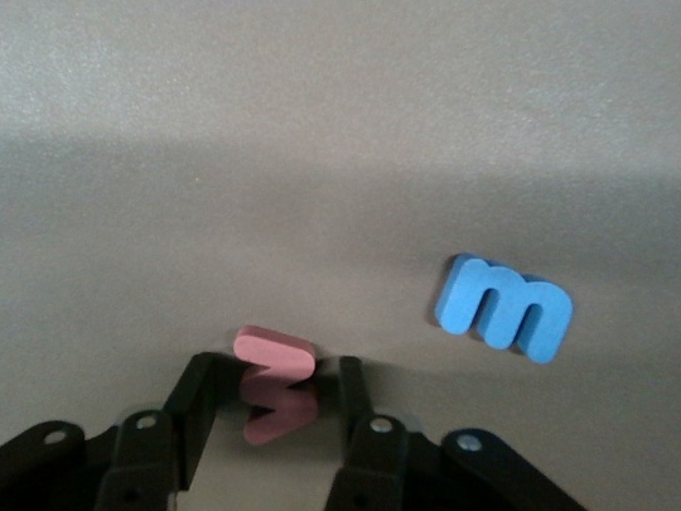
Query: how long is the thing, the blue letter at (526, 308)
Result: Roughly 3.8 centimetres at its longest.
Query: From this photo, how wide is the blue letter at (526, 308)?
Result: Somewhere near 2.3 centimetres.
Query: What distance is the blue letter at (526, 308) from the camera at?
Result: About 14.2 centimetres from the camera.
